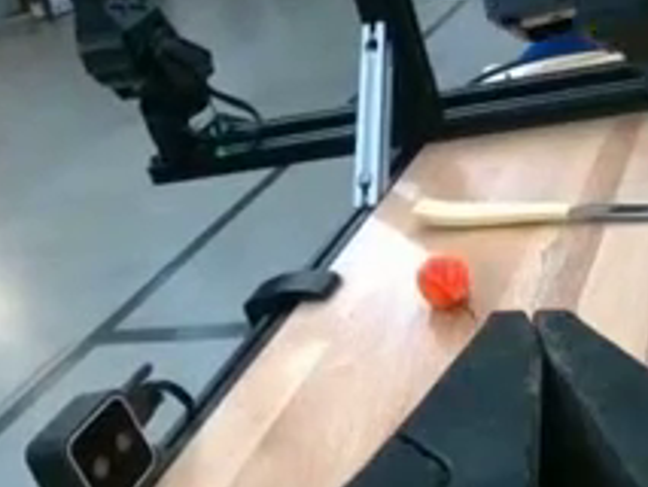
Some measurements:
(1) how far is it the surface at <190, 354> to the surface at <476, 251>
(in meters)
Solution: 1.925 meters
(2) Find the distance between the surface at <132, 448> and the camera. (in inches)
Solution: 19.0 inches
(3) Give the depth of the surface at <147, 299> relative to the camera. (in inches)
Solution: 113.0 inches
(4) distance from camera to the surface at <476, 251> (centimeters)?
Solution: 60.4 centimeters
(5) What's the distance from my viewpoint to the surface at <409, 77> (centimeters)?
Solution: 78.2 centimeters
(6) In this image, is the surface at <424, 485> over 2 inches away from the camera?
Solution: yes
